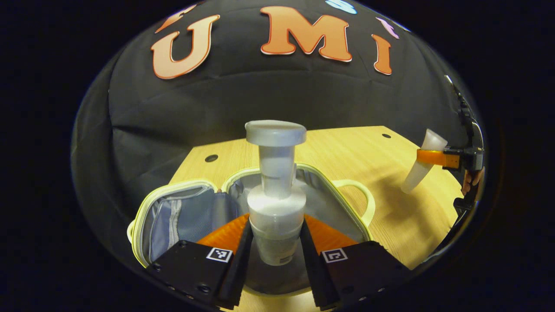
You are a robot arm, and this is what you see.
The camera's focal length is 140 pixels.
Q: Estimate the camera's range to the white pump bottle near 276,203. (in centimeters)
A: 9.5 cm.
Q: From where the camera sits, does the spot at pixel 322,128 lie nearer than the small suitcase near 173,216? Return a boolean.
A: False
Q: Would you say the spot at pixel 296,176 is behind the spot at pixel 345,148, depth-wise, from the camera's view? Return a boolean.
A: False
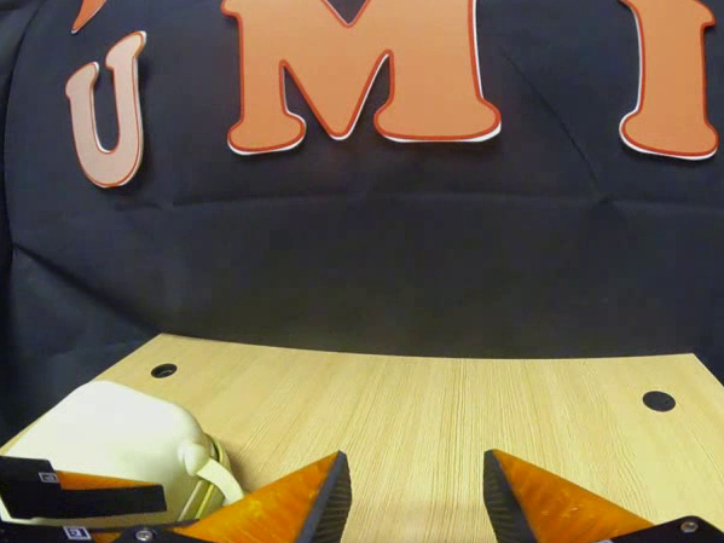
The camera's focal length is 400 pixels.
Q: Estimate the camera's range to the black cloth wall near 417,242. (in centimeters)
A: 52.6 cm.
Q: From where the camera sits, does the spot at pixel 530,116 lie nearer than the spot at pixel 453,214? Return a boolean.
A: True
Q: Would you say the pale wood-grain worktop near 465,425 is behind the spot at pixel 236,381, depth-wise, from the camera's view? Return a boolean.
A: False
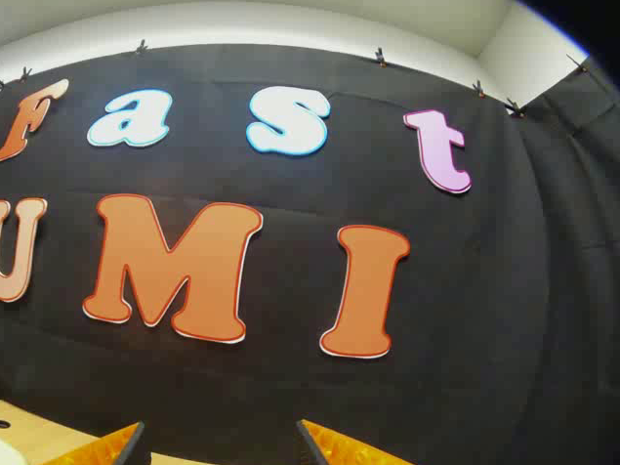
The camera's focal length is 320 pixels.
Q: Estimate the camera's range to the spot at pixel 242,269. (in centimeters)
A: 60.9 cm.
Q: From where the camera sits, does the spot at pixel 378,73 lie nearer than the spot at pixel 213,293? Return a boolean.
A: False
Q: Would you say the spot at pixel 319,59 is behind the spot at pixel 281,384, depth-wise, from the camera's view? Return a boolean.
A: True
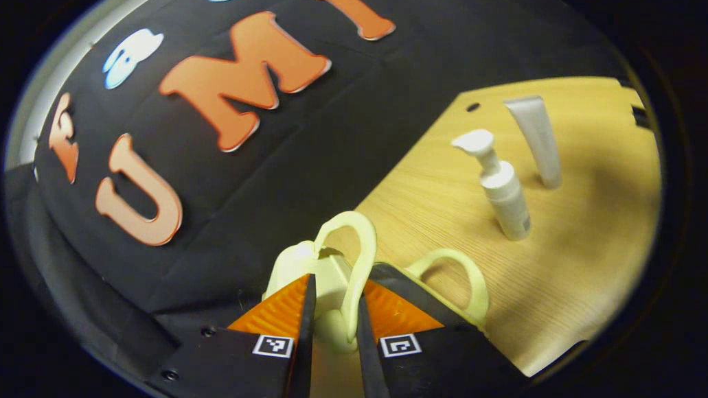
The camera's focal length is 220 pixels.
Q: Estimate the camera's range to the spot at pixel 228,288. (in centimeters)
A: 62.7 cm.
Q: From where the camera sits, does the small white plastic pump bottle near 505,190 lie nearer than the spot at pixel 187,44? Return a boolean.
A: True
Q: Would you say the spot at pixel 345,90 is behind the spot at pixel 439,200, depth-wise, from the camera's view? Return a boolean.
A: True
